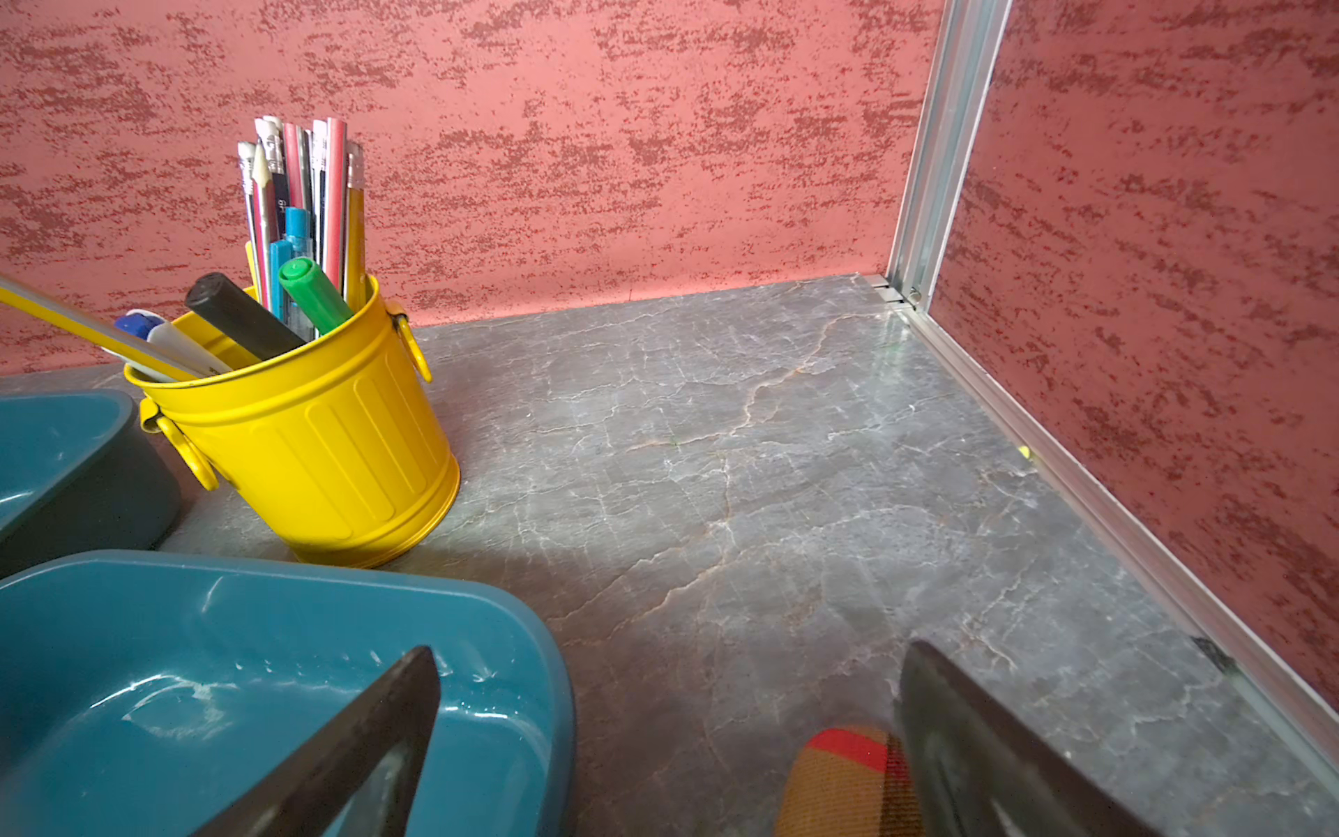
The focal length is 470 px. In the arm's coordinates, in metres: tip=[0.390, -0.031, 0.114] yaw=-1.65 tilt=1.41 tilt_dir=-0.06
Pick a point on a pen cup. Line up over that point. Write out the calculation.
Pen cup: pixel (311, 448)
Going straight down, the gripper lands: below the image
Offset right in the image ≈ -0.149 m
Offset up in the image ≈ 0.106 m
Image right, in the arm's axes = (cos(yaw), sin(yaw)) = (cos(-1.65), sin(-1.65)) = (-0.079, -0.997)
Image up, in the arm's axes = (-sin(yaw), cos(yaw)) = (0.997, -0.079)
Move = offset right × image right + offset up × image up = -0.149 × (-0.079, -0.997) + 0.106 × (0.997, -0.079) = (0.117, 0.140) m
Target = tip + move = (0.390, -0.031) + (0.117, 0.140) = (0.507, 0.109) m
Distance to move = √(0.117² + 0.140²) = 0.182 m
Lined up already (within 0.02 m)? 0.182 ≥ 0.02, so no
